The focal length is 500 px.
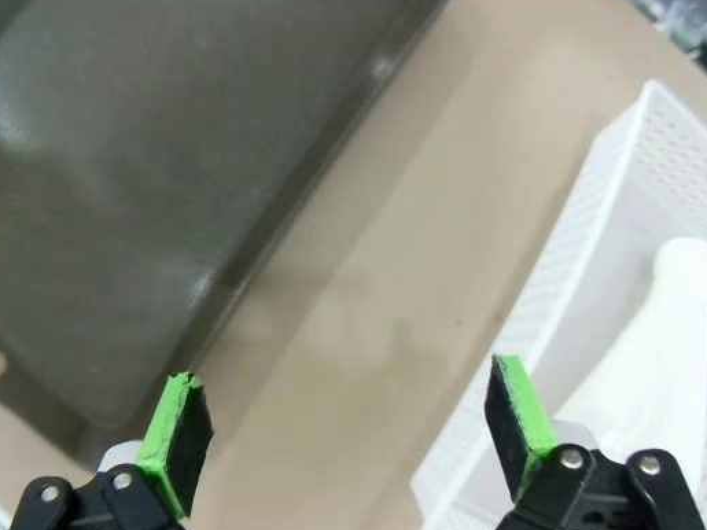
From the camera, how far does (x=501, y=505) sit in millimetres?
284

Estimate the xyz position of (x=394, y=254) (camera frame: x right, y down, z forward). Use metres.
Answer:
(0.024, -0.006, 0.289)

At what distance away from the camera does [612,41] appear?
333mm

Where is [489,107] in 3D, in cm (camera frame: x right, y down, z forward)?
(8.9, -10.3, 30.8)

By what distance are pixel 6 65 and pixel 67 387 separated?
0.719 feet

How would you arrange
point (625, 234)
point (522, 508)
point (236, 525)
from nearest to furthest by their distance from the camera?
point (522, 508)
point (236, 525)
point (625, 234)

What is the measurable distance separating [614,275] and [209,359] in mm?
267

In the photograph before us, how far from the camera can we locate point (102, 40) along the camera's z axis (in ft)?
0.889

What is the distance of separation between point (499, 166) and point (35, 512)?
0.977 ft

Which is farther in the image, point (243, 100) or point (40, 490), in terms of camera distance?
point (243, 100)

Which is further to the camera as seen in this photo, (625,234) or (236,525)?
(625,234)

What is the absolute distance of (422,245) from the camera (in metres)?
0.291

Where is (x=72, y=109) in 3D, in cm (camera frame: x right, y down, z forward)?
(-17.4, -9.7, 26.6)

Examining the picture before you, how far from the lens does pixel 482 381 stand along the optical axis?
0.902 feet

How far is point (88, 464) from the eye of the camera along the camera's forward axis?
233 mm

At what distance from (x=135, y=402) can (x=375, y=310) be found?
149 millimetres

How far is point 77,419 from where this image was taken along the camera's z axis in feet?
0.825

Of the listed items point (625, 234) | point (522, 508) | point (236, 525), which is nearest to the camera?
point (522, 508)

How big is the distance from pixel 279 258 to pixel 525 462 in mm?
203

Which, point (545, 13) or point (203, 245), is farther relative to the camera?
point (545, 13)

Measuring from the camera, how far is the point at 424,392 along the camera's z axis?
11.03 inches

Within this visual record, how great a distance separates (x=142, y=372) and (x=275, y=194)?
0.127 metres

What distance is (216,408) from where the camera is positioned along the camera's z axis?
0.267 m
